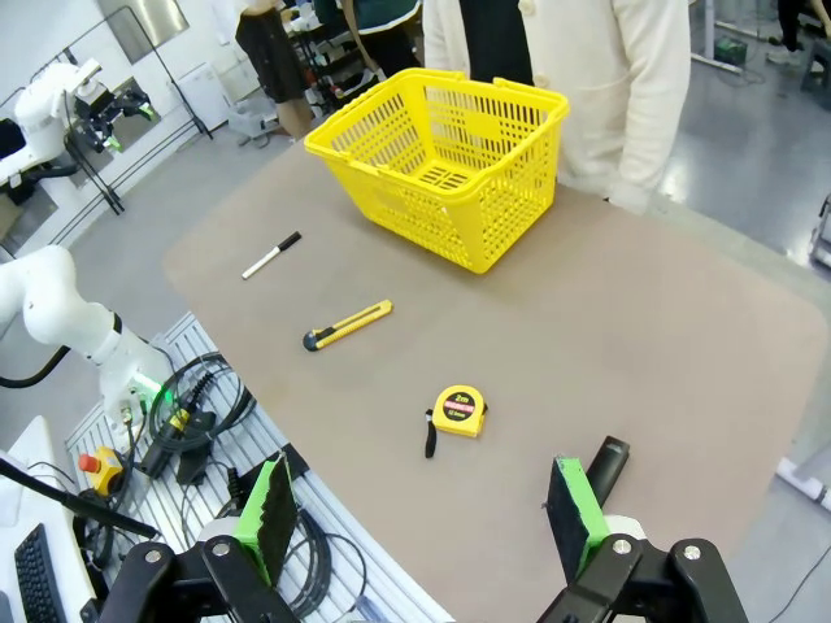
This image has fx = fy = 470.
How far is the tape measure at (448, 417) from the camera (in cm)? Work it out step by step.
Real size ≈ 7.4 cm
Opposite edges: (429, 427), (484, 401)
Size in pixels = √((484 − 429)² + (427 − 401)²) = 61 px
Depth = focal length × real size / size in pixels = 470 × 7.4 / 61 = 57.0 cm
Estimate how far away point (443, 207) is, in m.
0.562
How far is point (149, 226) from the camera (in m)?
3.176
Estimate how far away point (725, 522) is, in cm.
39.2
